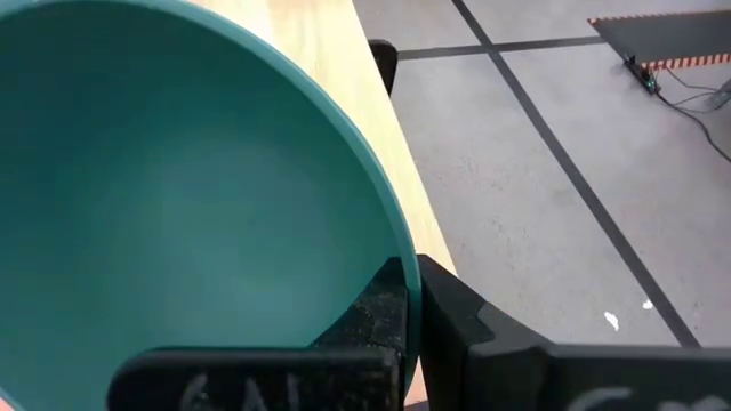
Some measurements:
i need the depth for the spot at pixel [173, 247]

13.2 cm

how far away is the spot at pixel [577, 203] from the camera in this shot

152.6 cm

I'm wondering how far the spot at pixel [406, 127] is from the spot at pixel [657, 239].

111.8 cm

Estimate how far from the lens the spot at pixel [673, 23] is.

235.7 cm

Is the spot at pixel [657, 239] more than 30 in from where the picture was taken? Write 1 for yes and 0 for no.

1

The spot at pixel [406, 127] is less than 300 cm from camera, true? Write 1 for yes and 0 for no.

1

